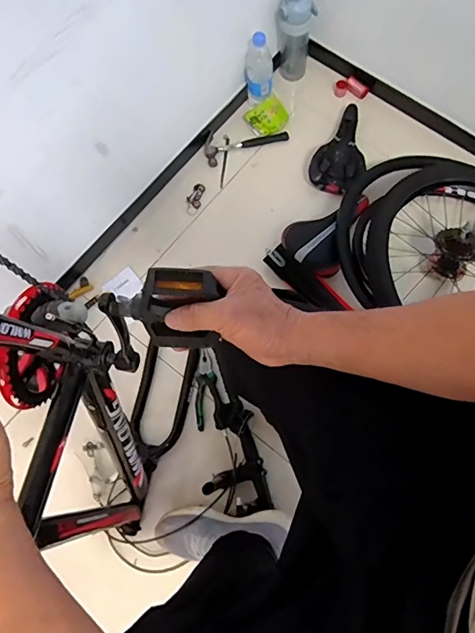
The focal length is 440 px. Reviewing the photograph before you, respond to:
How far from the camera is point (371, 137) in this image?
120.3 cm

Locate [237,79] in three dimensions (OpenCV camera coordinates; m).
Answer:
(0.001, -0.612, 1.163)

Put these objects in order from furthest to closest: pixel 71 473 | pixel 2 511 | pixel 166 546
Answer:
pixel 71 473, pixel 166 546, pixel 2 511

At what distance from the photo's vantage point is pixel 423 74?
1105 mm

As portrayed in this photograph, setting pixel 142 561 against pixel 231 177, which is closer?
pixel 142 561

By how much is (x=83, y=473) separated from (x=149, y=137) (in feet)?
2.60

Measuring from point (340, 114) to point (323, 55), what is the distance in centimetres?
16.1

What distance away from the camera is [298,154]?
3.903 feet

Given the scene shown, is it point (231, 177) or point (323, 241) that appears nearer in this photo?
point (323, 241)

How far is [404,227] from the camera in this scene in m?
1.06

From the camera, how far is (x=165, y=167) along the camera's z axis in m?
1.16

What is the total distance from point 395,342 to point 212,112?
99.9cm

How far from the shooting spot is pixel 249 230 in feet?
3.77

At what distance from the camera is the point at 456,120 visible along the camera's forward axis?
113.1 cm

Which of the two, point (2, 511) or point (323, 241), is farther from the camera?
point (323, 241)

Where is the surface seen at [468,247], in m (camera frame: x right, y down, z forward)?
(0.502, -0.151, 0.940)

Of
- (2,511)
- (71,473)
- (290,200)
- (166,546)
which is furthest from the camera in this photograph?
(290,200)

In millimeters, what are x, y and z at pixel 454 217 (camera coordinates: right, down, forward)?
(565, -256, 1126)

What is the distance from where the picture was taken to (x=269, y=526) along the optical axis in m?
0.83

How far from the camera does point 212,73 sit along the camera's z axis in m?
1.11

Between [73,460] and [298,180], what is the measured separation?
869 millimetres

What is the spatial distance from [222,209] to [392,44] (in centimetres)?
57.7

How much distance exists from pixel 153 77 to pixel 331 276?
60.7 centimetres
